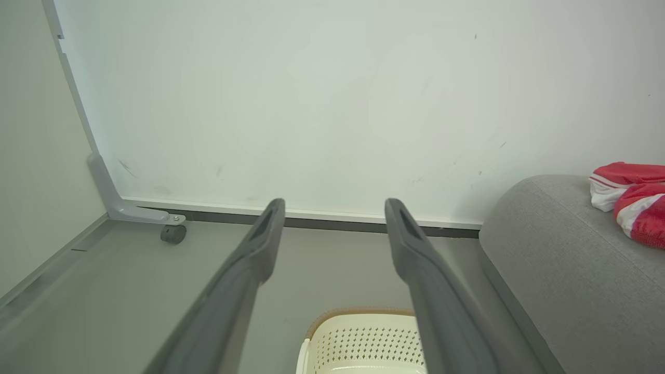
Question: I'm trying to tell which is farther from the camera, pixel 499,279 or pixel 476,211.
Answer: pixel 476,211

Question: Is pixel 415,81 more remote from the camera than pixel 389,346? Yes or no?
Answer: Yes

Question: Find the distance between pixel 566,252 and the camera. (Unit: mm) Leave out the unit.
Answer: 464

